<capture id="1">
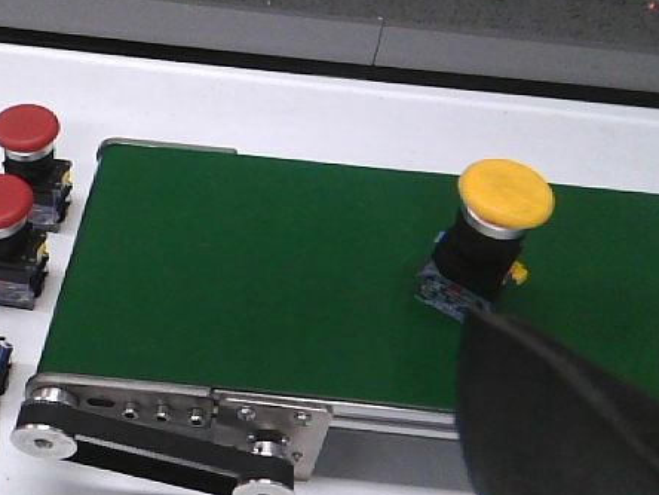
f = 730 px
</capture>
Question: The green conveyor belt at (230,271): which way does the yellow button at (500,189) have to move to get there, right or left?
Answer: left

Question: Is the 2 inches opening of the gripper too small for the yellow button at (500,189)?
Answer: no

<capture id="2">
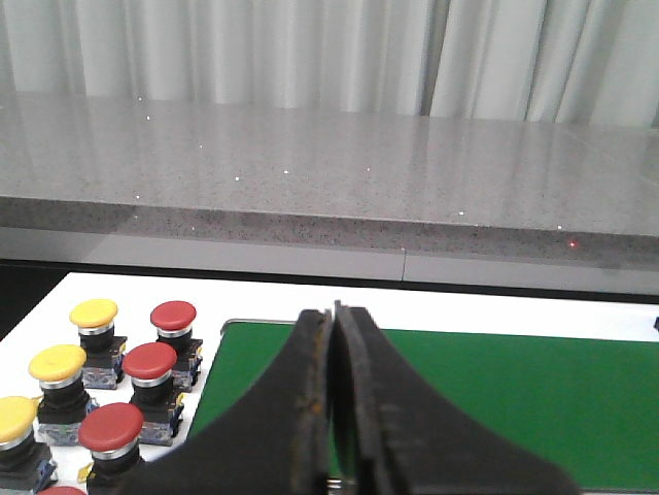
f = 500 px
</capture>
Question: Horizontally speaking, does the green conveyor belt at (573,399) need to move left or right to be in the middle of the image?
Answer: left

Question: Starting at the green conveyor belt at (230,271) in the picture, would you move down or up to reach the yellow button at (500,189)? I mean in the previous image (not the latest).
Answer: up

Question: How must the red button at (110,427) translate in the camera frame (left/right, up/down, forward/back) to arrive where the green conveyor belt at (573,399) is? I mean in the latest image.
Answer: 12.3 inches to the right, then 0.0 inches up, then 1.9 inches forward

